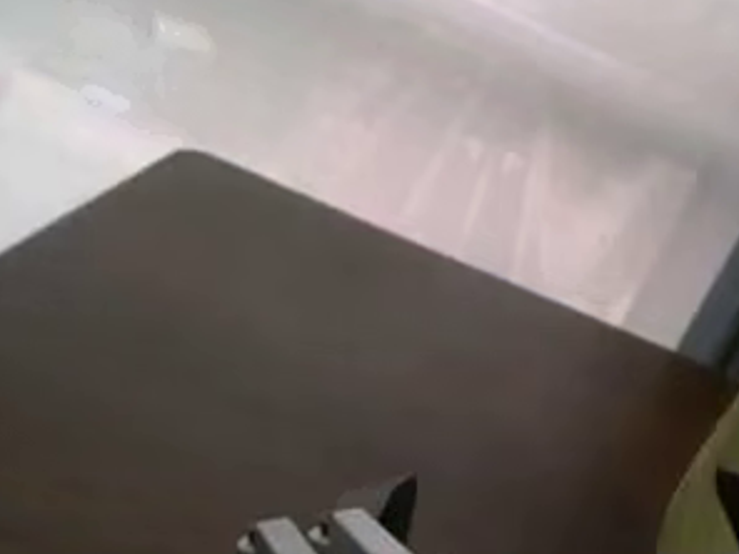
[request] Of the two, the surface at <343, 153> and the surface at <505, 318>, which one is farther back?
[reply] the surface at <343, 153>
[request] Estimate the camera's range to the surface at <383, 43>. Spell it out.
[reply] seven hundred eighty-eight millimetres
[request] Estimate the camera's range to the surface at <592, 188>. Spell it out.
[reply] seven hundred seventy-eight millimetres
[request] Depth-wise, how much farther is the surface at <670, 265> than the surface at <93, 487>? Spell it out.
[reply] three hundred sixty-two millimetres
[request] How much distance separates the camera from the surface at <418, 18>? Spell it out.
[reply] seven hundred seventy-one millimetres
[request] What's the straight distance from the surface at <418, 18> over to the surface at <670, 265>? Spell it out.
[reply] three hundred thirty-nine millimetres
[request] Tell me how far it is between the surface at <343, 153> and the surface at <505, 318>. Spell it out.
[reply] two hundred sixty-four millimetres
[request] Between the surface at <592, 188> and the surface at <383, 43>, what's the distance? Spell it out.
[reply] two hundred forty-one millimetres
